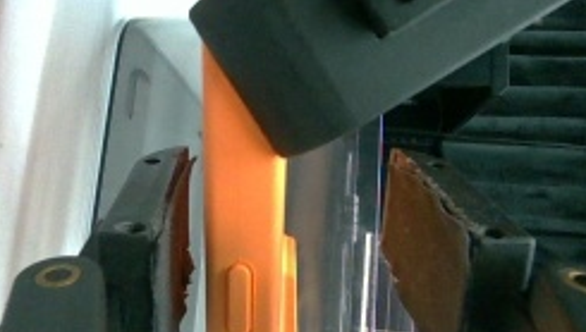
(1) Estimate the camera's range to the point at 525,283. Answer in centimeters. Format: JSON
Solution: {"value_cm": 7.7}
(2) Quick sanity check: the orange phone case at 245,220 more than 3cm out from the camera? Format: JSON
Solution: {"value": true}
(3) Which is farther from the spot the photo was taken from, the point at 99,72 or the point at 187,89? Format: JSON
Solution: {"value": "point at 187,89"}
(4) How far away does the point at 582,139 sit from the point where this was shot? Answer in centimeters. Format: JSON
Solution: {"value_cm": 188.0}
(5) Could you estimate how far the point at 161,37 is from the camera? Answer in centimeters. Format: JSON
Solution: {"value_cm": 24.2}
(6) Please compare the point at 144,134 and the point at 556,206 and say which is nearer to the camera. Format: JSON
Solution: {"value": "point at 144,134"}
